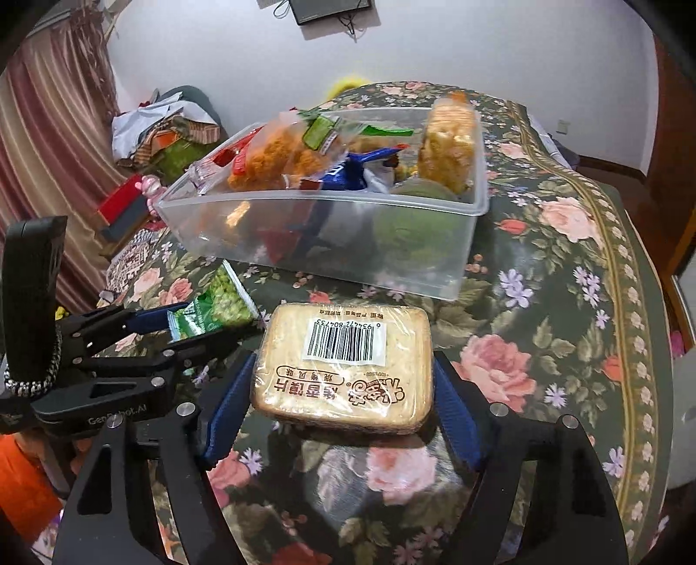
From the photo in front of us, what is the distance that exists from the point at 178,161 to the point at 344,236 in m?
1.625

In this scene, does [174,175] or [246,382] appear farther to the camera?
[174,175]

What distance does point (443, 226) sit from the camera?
0.359 feet

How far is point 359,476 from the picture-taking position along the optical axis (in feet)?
0.341

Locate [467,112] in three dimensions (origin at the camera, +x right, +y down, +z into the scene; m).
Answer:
(0.090, -0.125, 0.145)

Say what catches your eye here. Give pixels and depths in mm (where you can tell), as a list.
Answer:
- yellow cracker pack (343, 370): 103 mm
- striped curtain (47, 130)

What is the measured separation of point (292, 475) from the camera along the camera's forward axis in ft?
0.356

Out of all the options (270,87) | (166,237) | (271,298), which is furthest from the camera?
(270,87)

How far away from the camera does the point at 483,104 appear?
430 millimetres

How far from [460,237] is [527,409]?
9.4 cm

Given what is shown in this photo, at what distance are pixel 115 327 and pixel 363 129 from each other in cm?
22.6

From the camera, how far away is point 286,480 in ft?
0.351

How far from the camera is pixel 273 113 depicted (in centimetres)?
137.3

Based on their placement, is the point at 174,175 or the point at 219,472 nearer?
the point at 219,472

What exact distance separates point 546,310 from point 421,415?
10.9 cm

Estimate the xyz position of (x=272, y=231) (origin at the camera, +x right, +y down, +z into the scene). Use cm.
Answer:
(-4.3, -3.7, 16.6)

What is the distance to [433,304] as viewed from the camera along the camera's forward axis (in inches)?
6.23

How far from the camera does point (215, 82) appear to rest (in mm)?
1195
